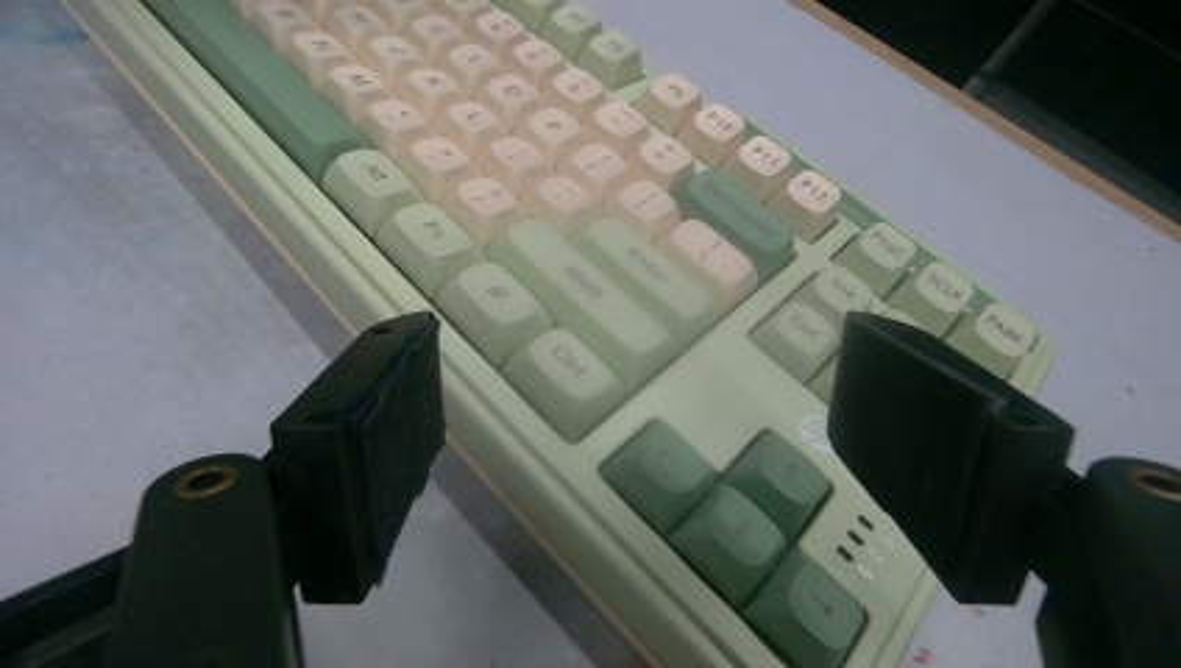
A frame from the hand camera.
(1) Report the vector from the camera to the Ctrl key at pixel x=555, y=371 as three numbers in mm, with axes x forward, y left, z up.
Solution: [129, 7, -8]
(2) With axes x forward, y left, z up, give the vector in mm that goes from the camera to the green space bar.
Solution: [160, 83, 63]
